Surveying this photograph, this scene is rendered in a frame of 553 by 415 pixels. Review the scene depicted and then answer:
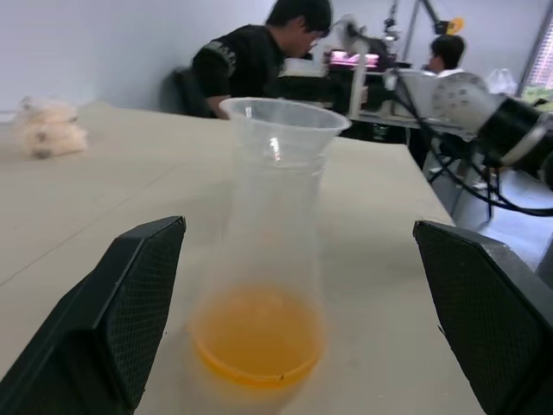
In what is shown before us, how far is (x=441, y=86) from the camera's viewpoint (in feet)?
1.14

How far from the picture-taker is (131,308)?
2.55 inches

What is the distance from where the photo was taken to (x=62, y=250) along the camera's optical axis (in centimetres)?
30.4

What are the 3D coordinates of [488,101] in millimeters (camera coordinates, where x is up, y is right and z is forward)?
(110, 214, 338)

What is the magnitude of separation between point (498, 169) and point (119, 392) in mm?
425

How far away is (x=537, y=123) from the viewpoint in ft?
1.06

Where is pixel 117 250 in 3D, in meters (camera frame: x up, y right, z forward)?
(-0.008, -0.033, 0.070)

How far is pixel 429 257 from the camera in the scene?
9.5 cm

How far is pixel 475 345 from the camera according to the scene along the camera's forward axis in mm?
71

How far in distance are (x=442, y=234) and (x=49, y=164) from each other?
1.782 ft

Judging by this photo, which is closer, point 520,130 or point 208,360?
point 208,360

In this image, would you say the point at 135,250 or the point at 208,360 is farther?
the point at 208,360

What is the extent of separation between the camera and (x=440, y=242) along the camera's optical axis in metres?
0.09

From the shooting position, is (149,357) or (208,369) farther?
(208,369)

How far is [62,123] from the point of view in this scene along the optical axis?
0.52 metres

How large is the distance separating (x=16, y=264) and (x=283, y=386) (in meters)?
0.24

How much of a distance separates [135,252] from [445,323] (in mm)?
75

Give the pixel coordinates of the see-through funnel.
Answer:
[284, 130]
